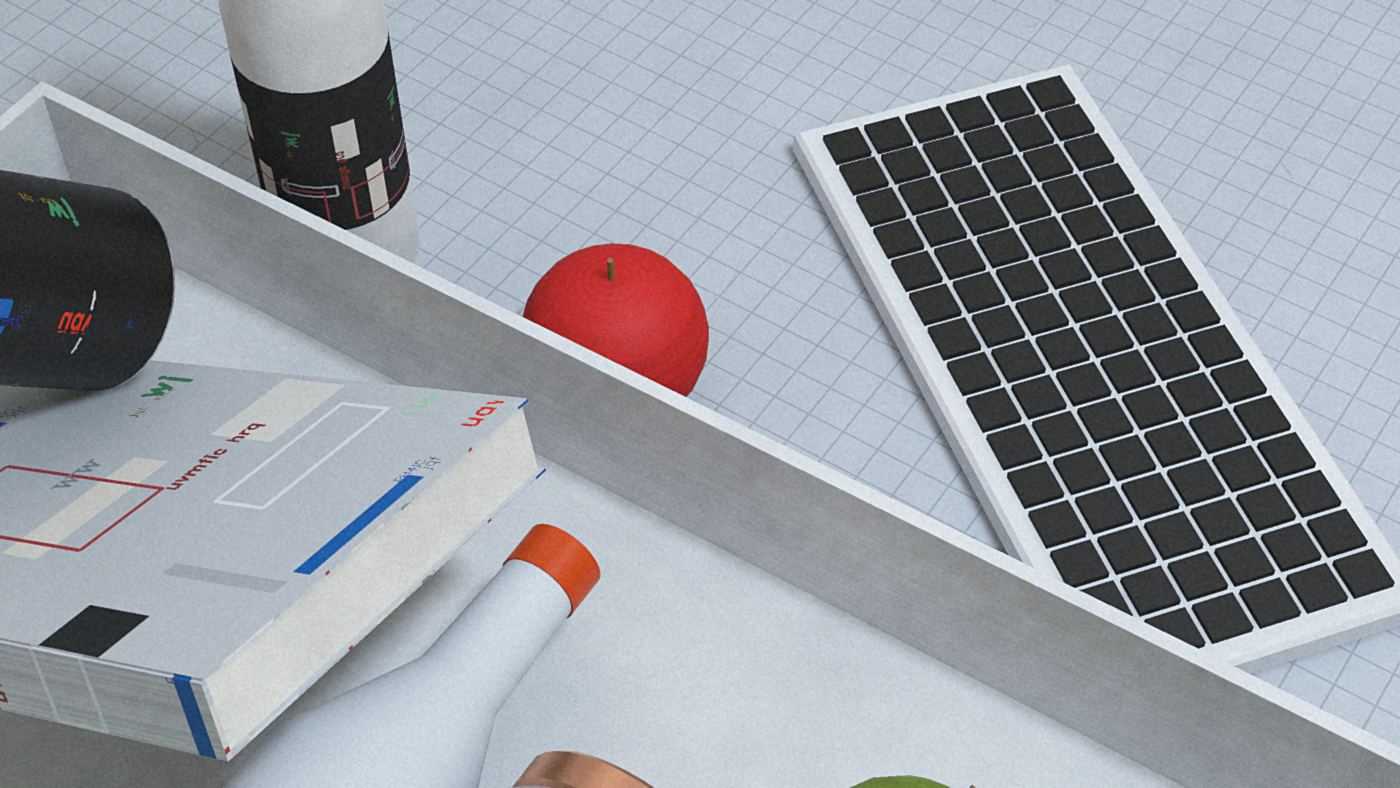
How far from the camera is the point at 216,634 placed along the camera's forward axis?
62.6 centimetres

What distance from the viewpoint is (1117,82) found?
3.211 feet

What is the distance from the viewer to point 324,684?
0.783 m

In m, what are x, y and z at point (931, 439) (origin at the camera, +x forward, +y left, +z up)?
(0.854, -0.090, -0.018)

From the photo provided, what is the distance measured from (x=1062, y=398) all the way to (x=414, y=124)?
1.033 ft

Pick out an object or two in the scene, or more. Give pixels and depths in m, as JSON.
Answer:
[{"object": "keyboard", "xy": [1099, 373], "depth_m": 0.852}]

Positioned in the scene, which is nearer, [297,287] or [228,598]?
[228,598]

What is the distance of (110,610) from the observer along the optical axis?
2.133 feet

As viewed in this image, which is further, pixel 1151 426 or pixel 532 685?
pixel 1151 426

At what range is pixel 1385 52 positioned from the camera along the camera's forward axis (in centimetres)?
99.0

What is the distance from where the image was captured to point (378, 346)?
2.817 ft

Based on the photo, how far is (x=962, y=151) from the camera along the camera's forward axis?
0.928 meters

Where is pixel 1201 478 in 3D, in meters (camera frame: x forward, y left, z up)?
(0.820, -0.187, -0.032)

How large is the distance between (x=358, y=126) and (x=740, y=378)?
0.587 feet

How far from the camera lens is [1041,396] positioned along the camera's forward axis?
2.773 feet

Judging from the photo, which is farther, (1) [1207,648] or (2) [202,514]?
(1) [1207,648]

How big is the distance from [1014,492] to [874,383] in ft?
0.267

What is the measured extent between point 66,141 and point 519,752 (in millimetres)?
321
